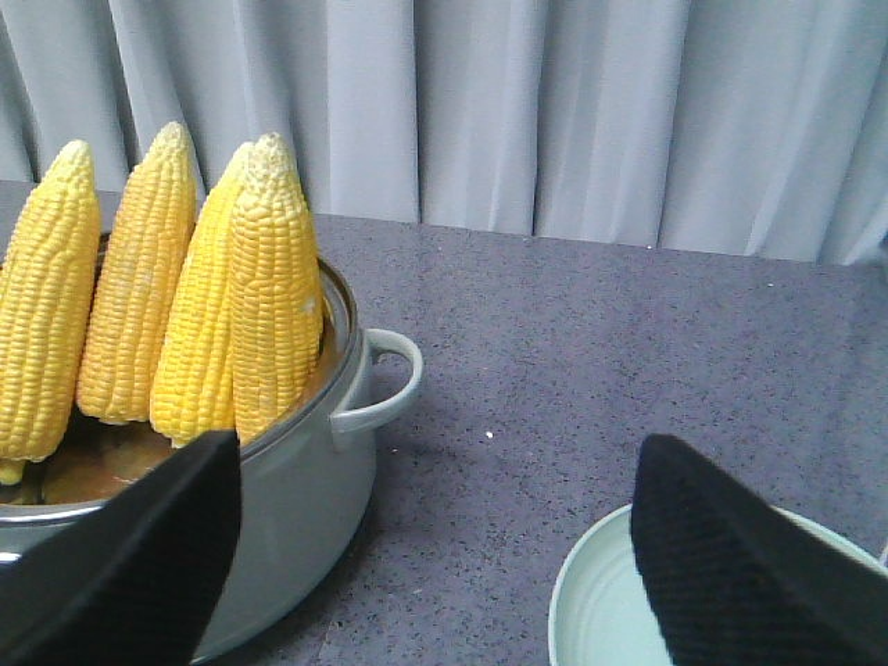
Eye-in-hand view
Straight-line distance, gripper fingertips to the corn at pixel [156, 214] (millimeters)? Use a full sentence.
Distance from the claw tips to the corn at pixel [156, 214] is estimated at 336 millimetres.
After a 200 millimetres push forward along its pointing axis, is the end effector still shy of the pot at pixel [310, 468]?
no
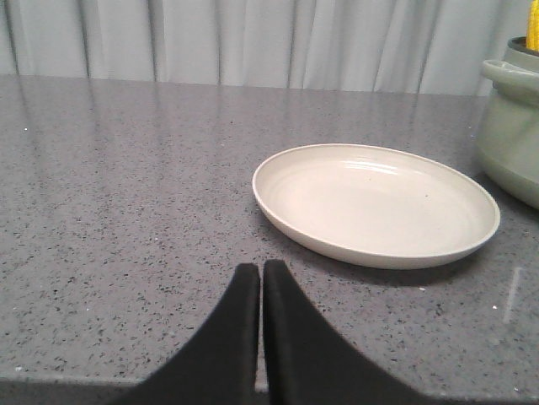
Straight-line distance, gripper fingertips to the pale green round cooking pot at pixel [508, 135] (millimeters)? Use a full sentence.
Distance from the claw tips to the pale green round cooking pot at pixel [508, 135] is estimated at 338 millimetres.
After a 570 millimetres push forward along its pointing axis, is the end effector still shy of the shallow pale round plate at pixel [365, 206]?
no
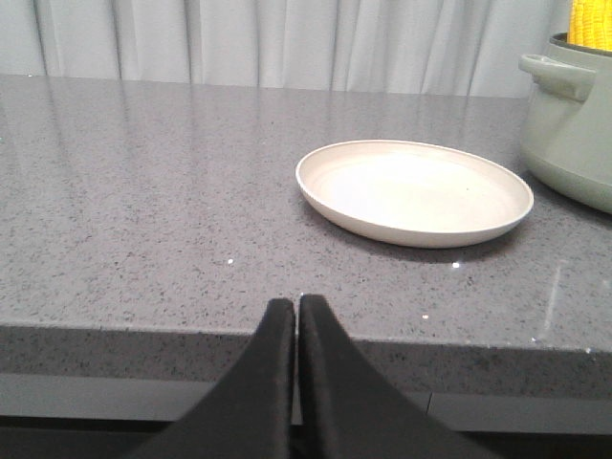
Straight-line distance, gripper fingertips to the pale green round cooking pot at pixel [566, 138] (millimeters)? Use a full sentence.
Distance from the claw tips to the pale green round cooking pot at pixel [566, 138] is estimated at 378 millimetres.
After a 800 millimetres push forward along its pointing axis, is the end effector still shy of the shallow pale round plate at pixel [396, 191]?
no
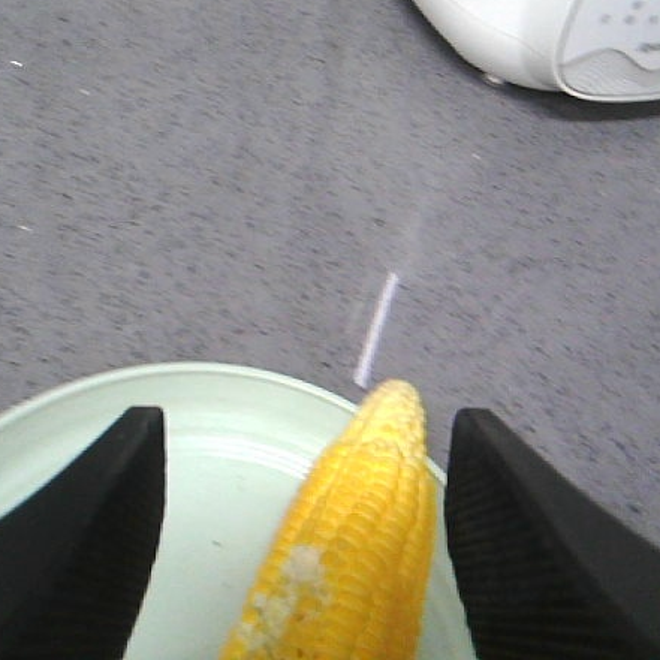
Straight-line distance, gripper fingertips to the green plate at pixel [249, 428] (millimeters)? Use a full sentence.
Distance from the claw tips to the green plate at pixel [249, 428] is estimated at 131 millimetres.
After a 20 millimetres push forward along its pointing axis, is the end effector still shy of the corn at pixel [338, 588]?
yes
